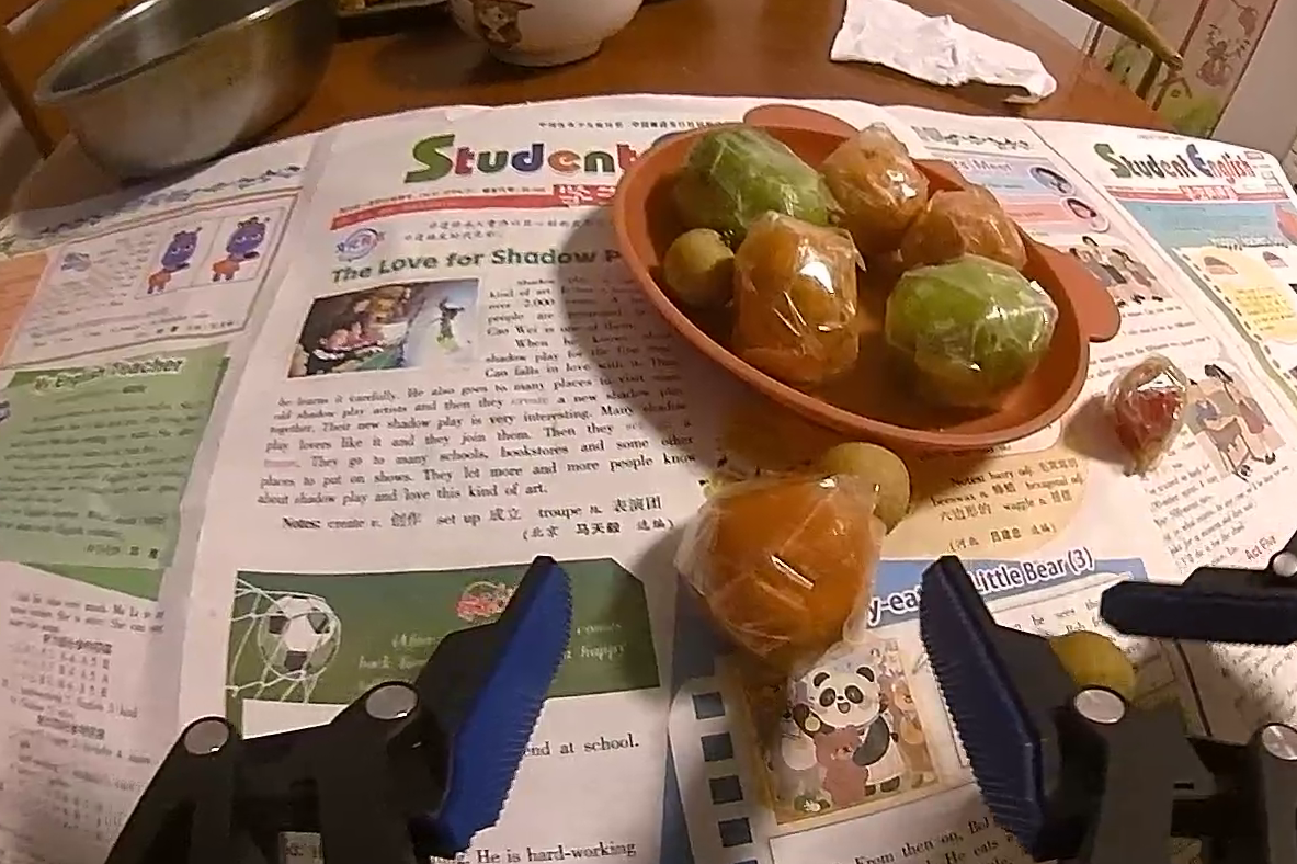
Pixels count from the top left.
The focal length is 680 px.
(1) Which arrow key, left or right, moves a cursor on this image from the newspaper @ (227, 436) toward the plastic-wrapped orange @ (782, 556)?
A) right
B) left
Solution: A) right
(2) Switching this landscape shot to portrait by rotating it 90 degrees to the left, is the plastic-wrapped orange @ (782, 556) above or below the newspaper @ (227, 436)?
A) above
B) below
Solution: A) above
